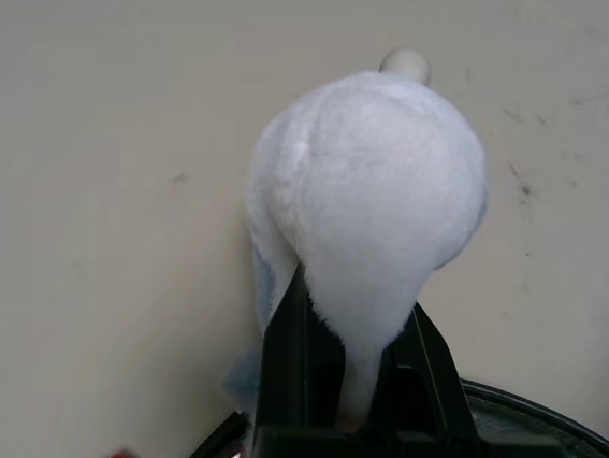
What depth does the camera see the soft white wad @ (374, 197) at? Use inches. Answer: 4.1
I need the depth offset of the spot at (96, 188) relative to the spot at (359, 310), please. Use inches. Answer: 4.3
The spot at (267, 360) or the spot at (454, 440), farther from camera? Answer: spot at (267, 360)
Which has the larger distance to the camera, the spot at (25, 209) or the spot at (594, 389)? Answer: spot at (25, 209)
how far is the spot at (454, 440) from the soft white wad @ (374, 197) in real life
Use inches. Answer: 2.3
Can you measure the spot at (267, 360) to the spot at (96, 188)? Use inches. Answer: 6.4
Depth estimate for the spot at (551, 421), please. Use inches. Answer: 5.8
